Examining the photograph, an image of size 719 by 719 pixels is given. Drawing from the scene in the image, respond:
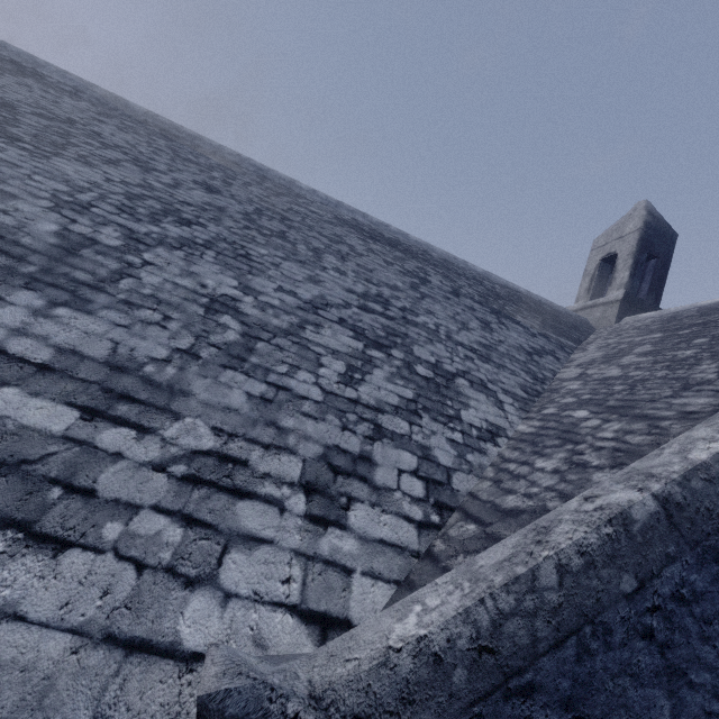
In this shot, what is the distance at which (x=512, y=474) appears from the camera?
11.0 ft

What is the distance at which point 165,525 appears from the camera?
217 centimetres

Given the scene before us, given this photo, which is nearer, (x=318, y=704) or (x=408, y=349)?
(x=318, y=704)

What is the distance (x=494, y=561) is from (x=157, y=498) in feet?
6.66

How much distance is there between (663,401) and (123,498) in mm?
4711

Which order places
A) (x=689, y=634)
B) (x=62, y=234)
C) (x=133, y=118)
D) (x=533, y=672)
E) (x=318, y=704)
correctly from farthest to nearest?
(x=133, y=118) > (x=62, y=234) > (x=689, y=634) > (x=533, y=672) > (x=318, y=704)

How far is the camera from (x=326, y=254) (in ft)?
19.9

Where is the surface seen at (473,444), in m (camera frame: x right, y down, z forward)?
(1.24, 0.92, 3.90)

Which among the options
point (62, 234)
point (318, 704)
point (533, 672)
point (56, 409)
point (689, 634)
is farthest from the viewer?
point (62, 234)

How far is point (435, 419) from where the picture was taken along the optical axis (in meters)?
3.95

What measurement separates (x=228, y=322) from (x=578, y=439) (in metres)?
3.70

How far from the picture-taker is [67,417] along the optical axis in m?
2.40

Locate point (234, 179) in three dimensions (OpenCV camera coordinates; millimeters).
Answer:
(-2548, -3668, 7312)

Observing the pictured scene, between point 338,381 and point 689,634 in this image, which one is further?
point 338,381

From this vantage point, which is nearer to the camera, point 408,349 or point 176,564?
point 176,564

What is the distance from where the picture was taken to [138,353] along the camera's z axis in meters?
3.01

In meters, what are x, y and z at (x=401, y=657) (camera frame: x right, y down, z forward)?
(0.19, 1.33, 1.60)

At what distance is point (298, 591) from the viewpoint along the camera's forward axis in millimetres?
2189

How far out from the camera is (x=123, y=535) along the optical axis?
204 cm

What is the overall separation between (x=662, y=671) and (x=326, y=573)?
1.84 meters

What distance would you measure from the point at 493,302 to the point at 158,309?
6455 mm

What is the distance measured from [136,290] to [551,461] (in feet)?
14.1

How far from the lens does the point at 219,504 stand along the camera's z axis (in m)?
2.38
